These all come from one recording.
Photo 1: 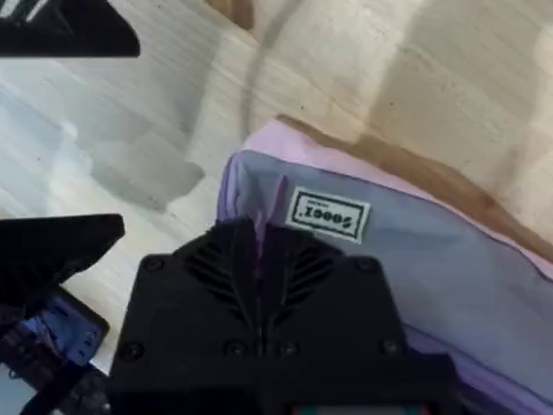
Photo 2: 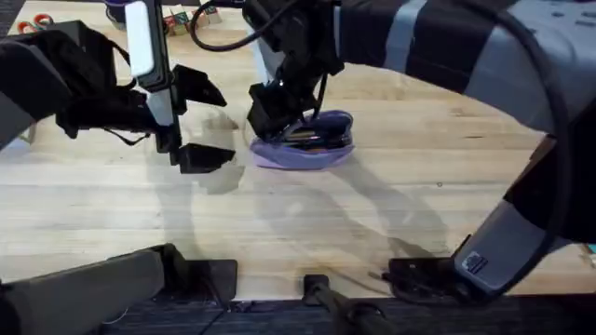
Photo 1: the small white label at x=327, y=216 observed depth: 20.5 centimeters
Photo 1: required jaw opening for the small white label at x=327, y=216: 1.9 centimeters
